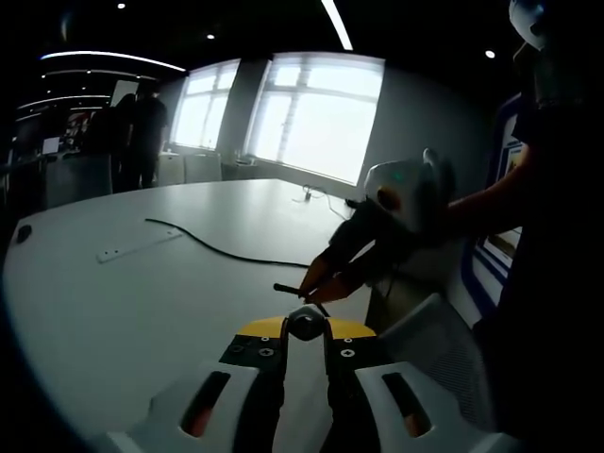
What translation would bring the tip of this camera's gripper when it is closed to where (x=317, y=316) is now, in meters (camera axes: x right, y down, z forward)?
(0.004, -0.004, 0.000)

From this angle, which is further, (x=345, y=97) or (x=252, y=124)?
(x=252, y=124)

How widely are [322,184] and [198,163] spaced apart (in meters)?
1.49

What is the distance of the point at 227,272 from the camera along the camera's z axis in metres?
0.45

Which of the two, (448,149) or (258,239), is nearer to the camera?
(258,239)

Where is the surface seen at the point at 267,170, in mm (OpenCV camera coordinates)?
(-541, -830, 2732)

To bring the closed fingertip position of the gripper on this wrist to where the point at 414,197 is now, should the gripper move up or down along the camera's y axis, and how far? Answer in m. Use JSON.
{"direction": "up", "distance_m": 0.084}

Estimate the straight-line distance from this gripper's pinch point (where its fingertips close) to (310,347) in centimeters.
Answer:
24.5

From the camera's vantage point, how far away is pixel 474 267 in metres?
1.38

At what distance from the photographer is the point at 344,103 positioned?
6.988 feet

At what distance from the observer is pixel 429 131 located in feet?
5.71

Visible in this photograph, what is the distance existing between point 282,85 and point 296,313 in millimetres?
3165

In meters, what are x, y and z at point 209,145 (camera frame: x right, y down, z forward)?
(-1.765, -1.514, 3.127)

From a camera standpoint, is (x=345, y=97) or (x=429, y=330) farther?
(x=345, y=97)

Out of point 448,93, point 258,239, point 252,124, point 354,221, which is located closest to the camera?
point 354,221

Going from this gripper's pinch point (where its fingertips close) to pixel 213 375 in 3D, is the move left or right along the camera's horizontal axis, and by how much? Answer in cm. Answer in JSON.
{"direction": "left", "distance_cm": 3.5}

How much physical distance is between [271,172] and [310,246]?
2233mm

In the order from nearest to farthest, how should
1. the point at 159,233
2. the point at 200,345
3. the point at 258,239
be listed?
the point at 200,345 < the point at 159,233 < the point at 258,239

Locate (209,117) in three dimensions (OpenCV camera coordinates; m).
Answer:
(-1.791, -2.082, 3.014)

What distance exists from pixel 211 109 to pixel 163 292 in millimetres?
3855

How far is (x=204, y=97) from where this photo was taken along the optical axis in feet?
9.86

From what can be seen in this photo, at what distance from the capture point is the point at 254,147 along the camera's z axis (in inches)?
109.27

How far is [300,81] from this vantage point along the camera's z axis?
227.8 centimetres

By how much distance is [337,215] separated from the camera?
1.26m

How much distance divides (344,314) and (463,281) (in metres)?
1.85

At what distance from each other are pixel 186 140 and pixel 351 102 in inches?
131.85

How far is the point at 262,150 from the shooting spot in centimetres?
273.3
